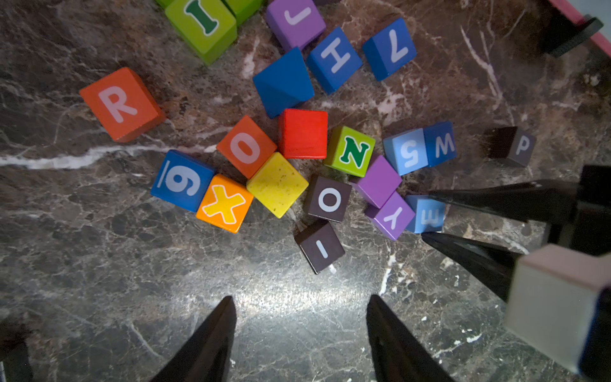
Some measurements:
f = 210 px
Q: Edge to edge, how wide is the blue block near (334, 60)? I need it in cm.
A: 3.2
